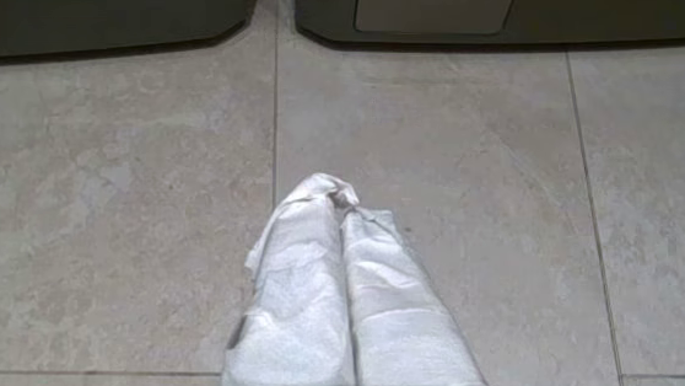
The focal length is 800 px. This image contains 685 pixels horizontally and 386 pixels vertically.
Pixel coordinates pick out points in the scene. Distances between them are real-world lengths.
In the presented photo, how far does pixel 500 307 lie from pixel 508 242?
7.5 centimetres

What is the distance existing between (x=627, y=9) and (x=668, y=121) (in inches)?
5.25

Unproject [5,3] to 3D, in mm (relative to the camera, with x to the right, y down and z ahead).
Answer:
(-359, -203, 836)

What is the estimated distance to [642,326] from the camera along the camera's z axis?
818 millimetres

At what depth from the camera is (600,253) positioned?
0.855 meters

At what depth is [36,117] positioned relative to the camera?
90.1 cm

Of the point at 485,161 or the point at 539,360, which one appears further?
the point at 485,161

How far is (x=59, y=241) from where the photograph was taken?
82.9 cm

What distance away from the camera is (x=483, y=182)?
2.918ft

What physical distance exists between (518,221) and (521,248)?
3.1 centimetres

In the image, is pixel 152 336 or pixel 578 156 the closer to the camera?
pixel 152 336

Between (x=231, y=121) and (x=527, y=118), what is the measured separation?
1.098 feet

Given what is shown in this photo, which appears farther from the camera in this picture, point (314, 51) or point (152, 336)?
point (314, 51)

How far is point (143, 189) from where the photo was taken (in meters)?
0.865

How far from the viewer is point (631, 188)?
895 mm

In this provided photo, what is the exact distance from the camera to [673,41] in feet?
3.250

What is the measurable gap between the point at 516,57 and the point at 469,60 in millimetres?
55

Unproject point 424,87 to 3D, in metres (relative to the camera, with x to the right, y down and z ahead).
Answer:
(0.092, -0.121, 0.948)

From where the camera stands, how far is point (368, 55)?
96.5cm

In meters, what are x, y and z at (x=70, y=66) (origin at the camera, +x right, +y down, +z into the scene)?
(-0.324, -0.151, 0.936)

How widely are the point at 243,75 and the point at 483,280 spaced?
1.192ft
